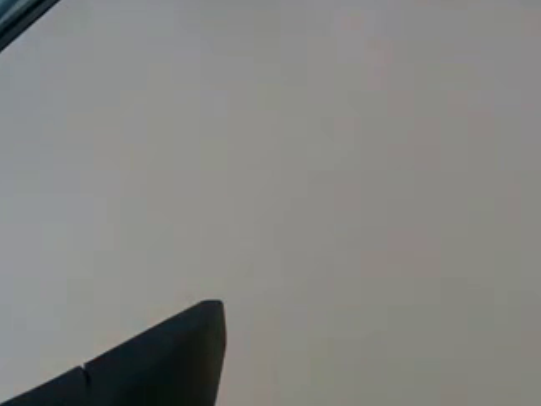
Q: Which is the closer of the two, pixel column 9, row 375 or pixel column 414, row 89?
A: Pixel column 9, row 375 is nearer the lens.
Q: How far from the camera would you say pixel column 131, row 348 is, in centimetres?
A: I'd estimate 8.3cm.
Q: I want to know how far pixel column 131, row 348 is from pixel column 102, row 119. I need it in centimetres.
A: Somewhere around 24.3cm.
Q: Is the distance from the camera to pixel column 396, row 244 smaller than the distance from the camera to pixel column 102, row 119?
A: yep
